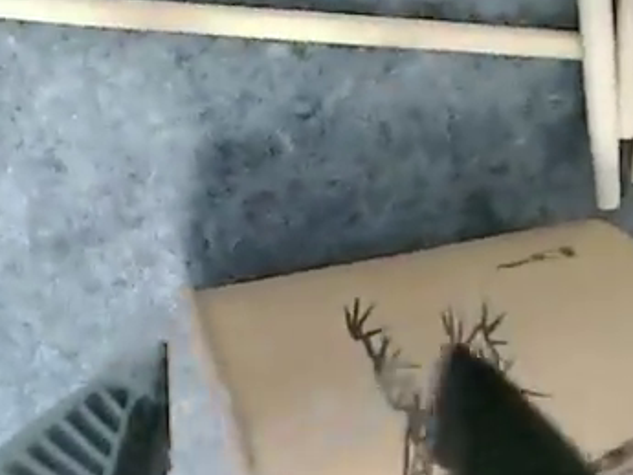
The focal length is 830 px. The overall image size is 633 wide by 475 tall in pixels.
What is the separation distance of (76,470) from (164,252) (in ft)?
0.29

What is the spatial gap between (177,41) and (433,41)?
5.1 cm

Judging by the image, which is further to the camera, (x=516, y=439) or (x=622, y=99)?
(x=622, y=99)

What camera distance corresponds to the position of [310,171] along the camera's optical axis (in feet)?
0.59

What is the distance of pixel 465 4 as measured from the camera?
6.63 inches

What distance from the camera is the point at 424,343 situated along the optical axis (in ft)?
0.49

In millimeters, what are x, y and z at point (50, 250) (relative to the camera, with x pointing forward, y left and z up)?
(178, 58, -3)

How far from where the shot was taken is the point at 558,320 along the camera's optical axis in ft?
0.52

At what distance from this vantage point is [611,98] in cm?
17.6

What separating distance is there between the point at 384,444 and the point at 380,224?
63 mm

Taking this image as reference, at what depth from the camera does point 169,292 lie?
18.9 centimetres

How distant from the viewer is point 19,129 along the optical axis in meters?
0.16

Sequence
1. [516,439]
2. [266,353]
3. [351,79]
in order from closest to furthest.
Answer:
[516,439], [266,353], [351,79]

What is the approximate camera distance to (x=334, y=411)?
140mm

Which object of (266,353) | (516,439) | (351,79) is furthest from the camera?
(351,79)

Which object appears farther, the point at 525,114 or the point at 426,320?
the point at 525,114

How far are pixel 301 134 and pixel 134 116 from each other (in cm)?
3.5

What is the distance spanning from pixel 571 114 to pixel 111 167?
0.326 ft

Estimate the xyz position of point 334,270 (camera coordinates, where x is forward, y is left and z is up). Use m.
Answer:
(0.168, -0.004, -0.007)

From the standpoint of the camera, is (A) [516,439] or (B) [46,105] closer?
(A) [516,439]

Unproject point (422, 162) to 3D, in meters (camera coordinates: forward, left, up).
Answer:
(0.185, -0.023, 0.016)

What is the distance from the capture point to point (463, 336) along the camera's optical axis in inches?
6.01

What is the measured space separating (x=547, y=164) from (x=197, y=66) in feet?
0.27
